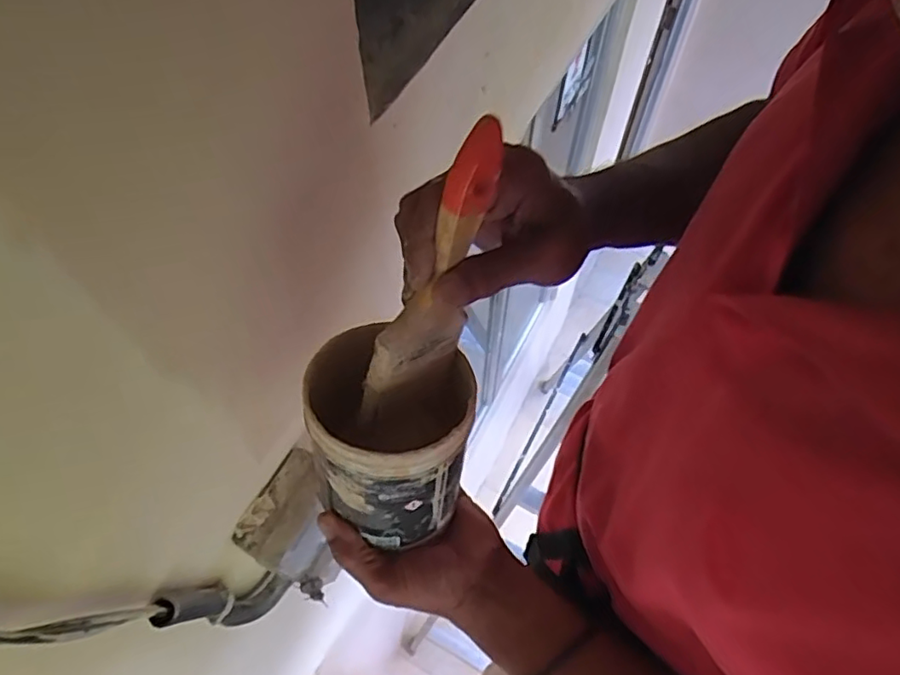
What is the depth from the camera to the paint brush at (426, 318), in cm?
32.9
